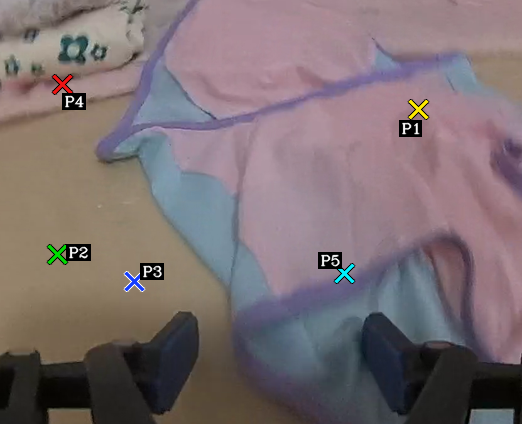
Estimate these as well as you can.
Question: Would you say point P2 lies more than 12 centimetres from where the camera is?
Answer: Yes

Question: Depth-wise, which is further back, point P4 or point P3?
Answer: Point P4

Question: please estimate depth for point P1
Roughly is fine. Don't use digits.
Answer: Twenty-six centimetres

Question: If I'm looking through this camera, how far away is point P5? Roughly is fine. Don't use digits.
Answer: Eighteen centimetres

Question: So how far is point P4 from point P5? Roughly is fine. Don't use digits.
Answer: Twenty-eight centimetres

